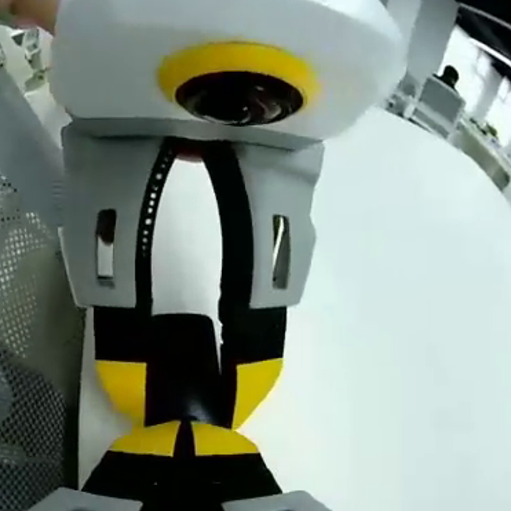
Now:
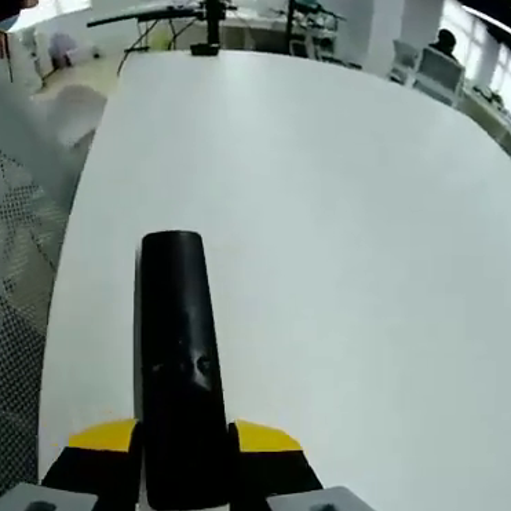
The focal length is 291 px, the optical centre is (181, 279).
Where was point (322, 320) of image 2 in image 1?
[354, 412]
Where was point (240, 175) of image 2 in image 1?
hidden
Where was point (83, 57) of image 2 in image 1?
hidden
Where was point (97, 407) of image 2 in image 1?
hidden
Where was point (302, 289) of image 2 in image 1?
[338, 382]
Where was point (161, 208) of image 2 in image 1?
[197, 279]
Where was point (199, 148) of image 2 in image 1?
hidden
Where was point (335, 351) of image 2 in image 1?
[361, 442]
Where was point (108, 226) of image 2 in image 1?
hidden
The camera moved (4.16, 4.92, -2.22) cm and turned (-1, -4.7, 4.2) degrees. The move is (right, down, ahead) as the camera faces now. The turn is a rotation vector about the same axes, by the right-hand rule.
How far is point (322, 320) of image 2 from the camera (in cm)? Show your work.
In image 1: (354, 412)
Lens distortion: too large to triangulate
Estimated depth ~ 16.1 cm
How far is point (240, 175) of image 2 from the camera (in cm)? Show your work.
In image 1: hidden, so can't triangulate
Estimated depth ~ 23.6 cm
